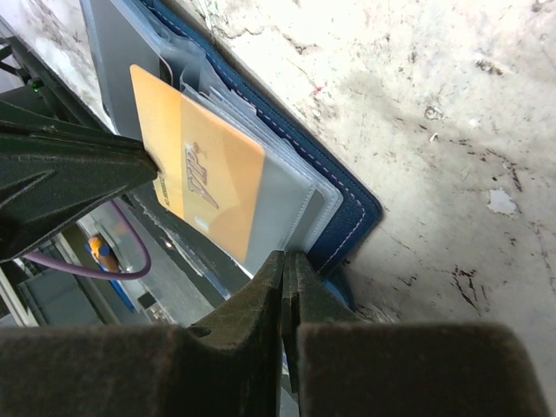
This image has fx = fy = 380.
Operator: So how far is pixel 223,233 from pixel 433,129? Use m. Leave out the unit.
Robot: 0.113
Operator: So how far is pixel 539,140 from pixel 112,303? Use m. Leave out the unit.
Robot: 2.325
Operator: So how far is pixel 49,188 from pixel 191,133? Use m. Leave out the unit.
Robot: 0.068
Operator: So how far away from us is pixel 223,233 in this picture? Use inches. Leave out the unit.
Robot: 6.7
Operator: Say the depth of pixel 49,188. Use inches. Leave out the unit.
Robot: 6.2
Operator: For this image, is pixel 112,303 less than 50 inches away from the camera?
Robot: no
